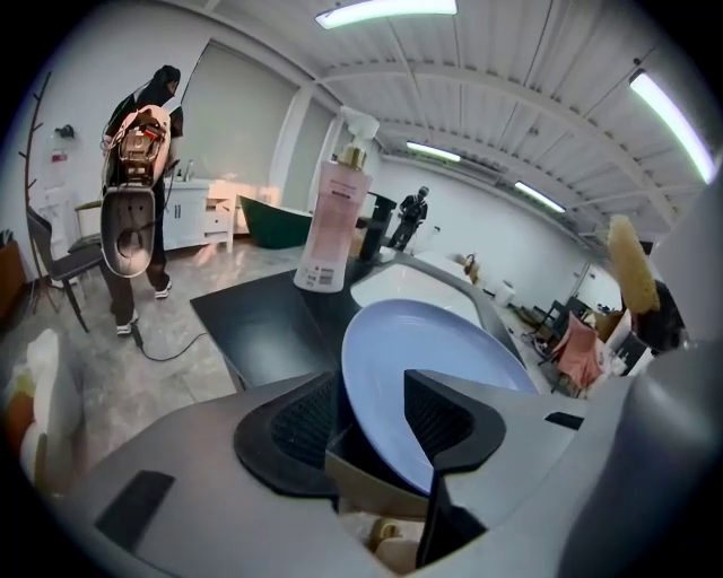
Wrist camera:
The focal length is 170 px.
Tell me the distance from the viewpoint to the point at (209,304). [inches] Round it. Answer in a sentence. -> Looking through the camera, the point at (209,304) is about 6 in away.
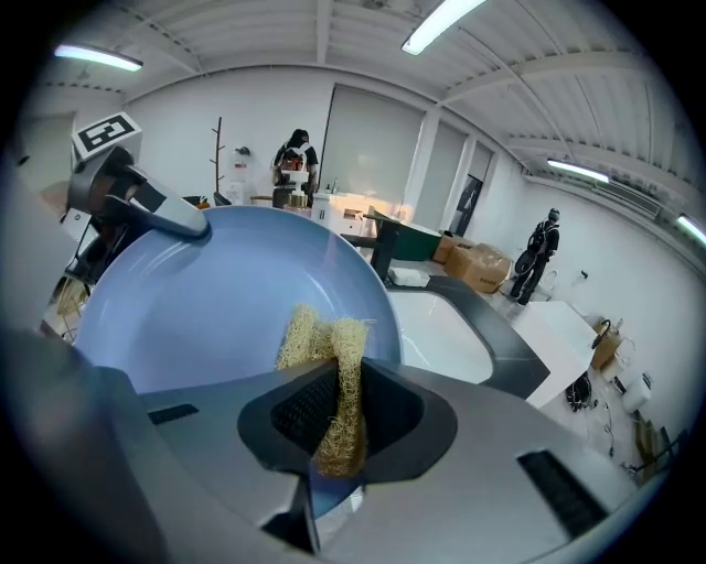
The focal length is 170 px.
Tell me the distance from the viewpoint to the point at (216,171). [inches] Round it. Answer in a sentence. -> Looking through the camera, the point at (216,171) is about 60 in away.
